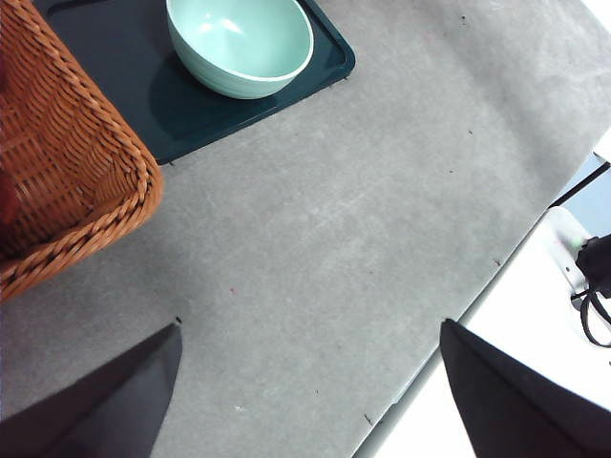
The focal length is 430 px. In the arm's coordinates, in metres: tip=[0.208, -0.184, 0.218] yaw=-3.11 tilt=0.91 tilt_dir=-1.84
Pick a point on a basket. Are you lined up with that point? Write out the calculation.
Basket: at (90, 181)
Where the gripper would land if lowered straight down: (208, 407)
Offset right in the image ≈ -0.099 m
Offset up in the image ≈ 0.134 m
Image right, in the arm's axes = (cos(yaw), sin(yaw)) = (cos(-3.11), sin(-3.11)) = (-1.000, -0.032)
Image up, in the arm's axes = (-sin(yaw), cos(yaw)) = (0.032, -1.000)
Move = offset right * image right + offset up * image up = -0.099 * (-1.000, -0.032) + 0.134 * (0.032, -1.000) = (0.103, -0.131) m
New position = tip + move = (0.208, -0.184) + (0.103, -0.131) = (0.311, -0.315) m
Length of the move = sqrt(0.103^2 + (-0.131)^2) = 0.167 m
Lined up (within 0.02 m)? 0.167 >= 0.02, so no
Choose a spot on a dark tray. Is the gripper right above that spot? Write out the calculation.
Dark tray: at (117, 38)
Where the gripper would land if lowered straight down: (208, 407)
Offset right in the image ≈ -0.109 m
Offset up in the image ≈ 0.278 m
Image right, in the arm's axes = (cos(yaw), sin(yaw)) = (cos(-3.11), sin(-3.11)) = (-1.000, -0.032)
Image up, in the arm's axes = (-sin(yaw), cos(yaw)) = (0.032, -1.000)
Move = offset right * image right + offset up * image up = -0.109 * (-1.000, -0.032) + 0.278 * (0.032, -1.000) = (0.118, -0.275) m
New position = tip + move = (0.208, -0.184) + (0.118, -0.275) = (0.326, -0.459) m
Length of the move = sqrt(0.118^2 + (-0.275)^2) = 0.299 m
Lined up (within 0.02 m)? 0.299 >= 0.02, so no
